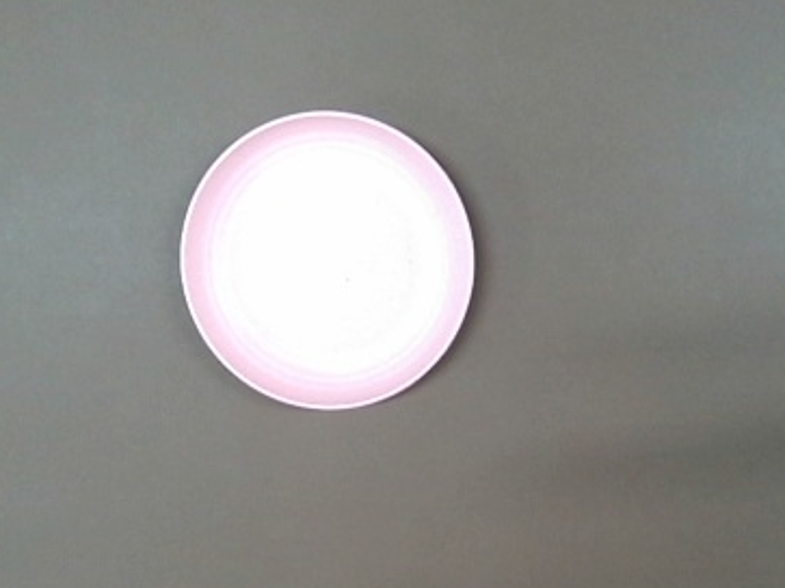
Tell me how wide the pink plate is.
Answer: 19.8 cm
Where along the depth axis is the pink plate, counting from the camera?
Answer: 57.9 cm
